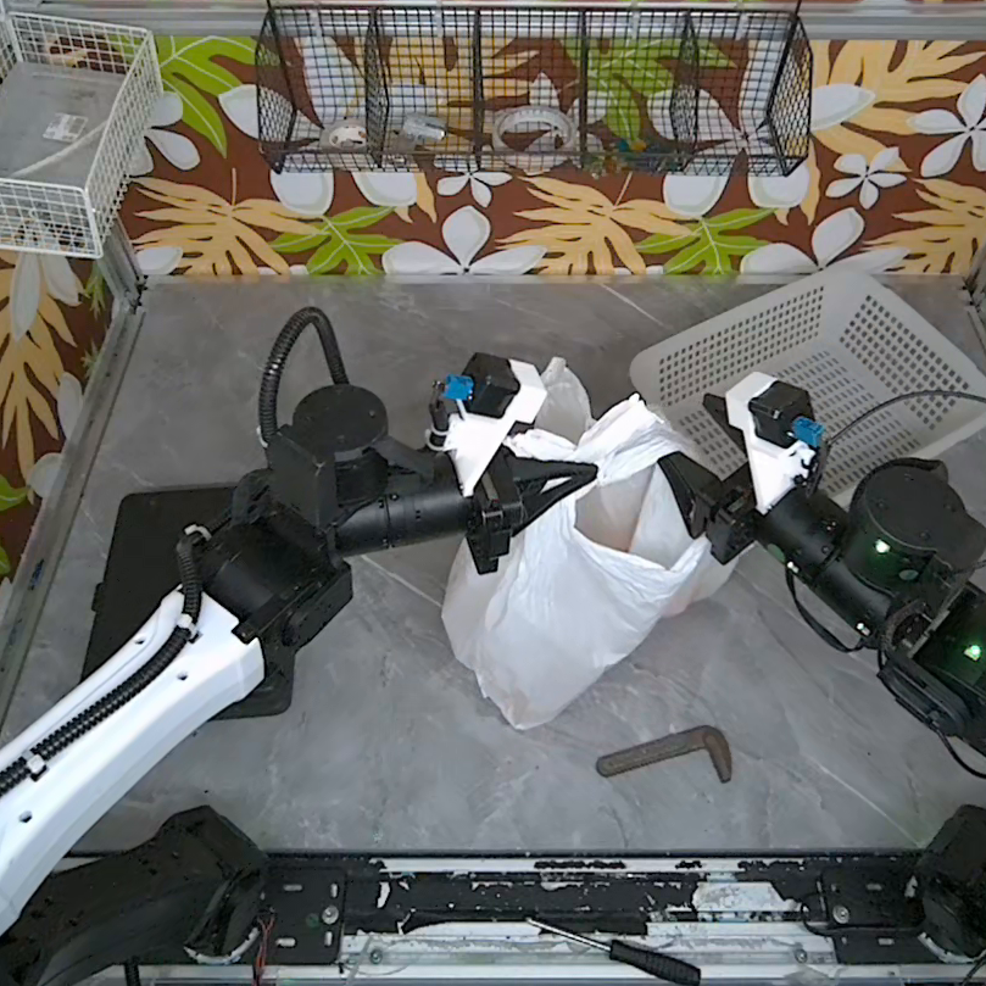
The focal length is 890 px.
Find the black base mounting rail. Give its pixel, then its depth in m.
(881, 891), 0.769 m
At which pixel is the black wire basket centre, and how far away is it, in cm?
(418, 71), 100.8 cm
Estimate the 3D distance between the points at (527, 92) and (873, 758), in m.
0.774
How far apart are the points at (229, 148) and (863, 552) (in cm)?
88.0
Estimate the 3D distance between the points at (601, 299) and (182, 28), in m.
0.606
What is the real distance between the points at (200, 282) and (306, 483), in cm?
83.5
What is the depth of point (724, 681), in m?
0.886
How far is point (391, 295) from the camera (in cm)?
121.4
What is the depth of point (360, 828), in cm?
80.5
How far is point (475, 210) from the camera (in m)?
1.182
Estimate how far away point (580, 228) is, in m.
1.209
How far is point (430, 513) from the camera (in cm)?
59.0
